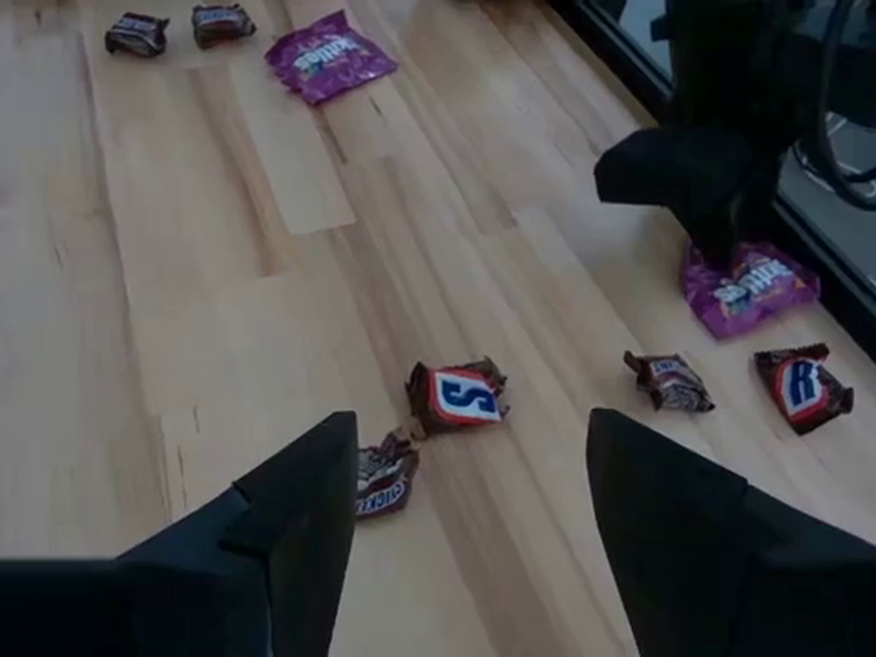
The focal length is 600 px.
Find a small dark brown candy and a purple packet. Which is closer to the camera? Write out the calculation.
Small dark brown candy: at (809, 395), depth ≈ 30.0 cm
Purple packet: at (322, 57), depth ≈ 43.3 cm
Comparison: 30.0 < 43.3
Closer to the camera: small dark brown candy
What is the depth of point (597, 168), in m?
0.303
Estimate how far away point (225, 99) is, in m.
0.410
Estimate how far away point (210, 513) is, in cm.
6.8
